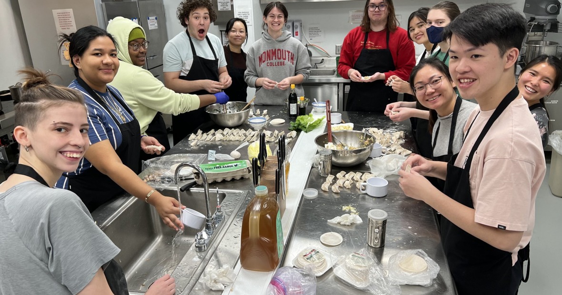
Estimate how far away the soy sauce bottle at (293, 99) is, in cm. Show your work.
Opposite edges: (292, 83), (293, 118)
Actual span ≈ 30.2 cm
Apparent span = √((293 − 292)² + (118 − 83)²) = 35 px
Focal length ≈ 360 px
Distance = focal length × actual span / apparent span = 360 × 30.2 / 35 = 310.6 cm
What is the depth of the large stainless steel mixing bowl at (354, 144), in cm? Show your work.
Opposite edges: (314, 142), (375, 139)
Actual span ≈ 35.7 cm
Apparent span = √((375 − 314)² + (142 − 139)²) = 61 px
Distance = focal length × actual span / apparent span = 360 × 35.7 / 61 = 210.7 cm
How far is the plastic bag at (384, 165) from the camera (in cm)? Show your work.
Opposite edges: (369, 167), (406, 157)
Actual span ≈ 22.1 cm
Apparent span = √((406 − 369)² + (167 − 157)²) = 38 px
Distance = focal length × actual span / apparent span = 360 × 22.1 / 38 = 209.4 cm
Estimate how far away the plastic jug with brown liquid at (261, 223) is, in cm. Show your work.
Opposite edges: (263, 185), (259, 271)
Actual span ≈ 30.8 cm
Apparent span = √((263 − 259)² + (271 − 185)²) = 86 px
Distance = focal length × actual span / apparent span = 360 × 30.8 / 86 = 128.9 cm
